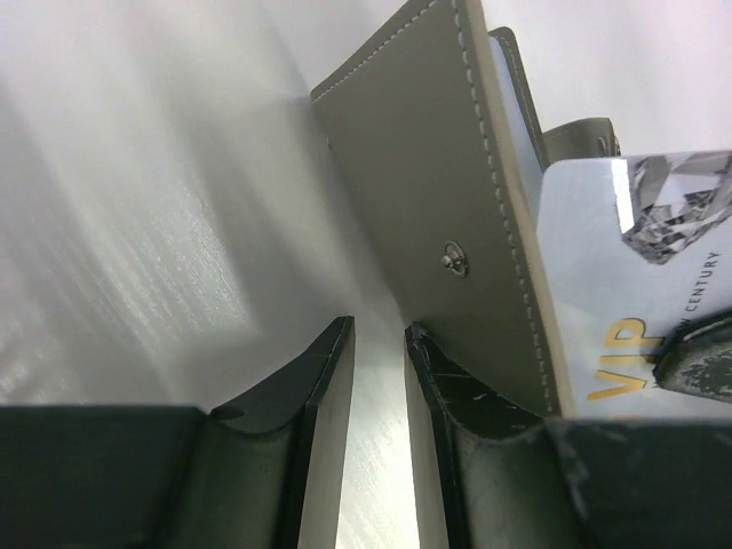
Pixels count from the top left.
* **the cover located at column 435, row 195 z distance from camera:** 0.100 m
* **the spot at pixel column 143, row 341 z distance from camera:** 0.120 m
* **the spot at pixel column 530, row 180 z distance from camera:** 0.078 m
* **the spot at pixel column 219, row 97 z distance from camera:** 0.127 m
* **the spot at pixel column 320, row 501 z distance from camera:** 0.076 m
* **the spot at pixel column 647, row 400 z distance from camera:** 0.102 m
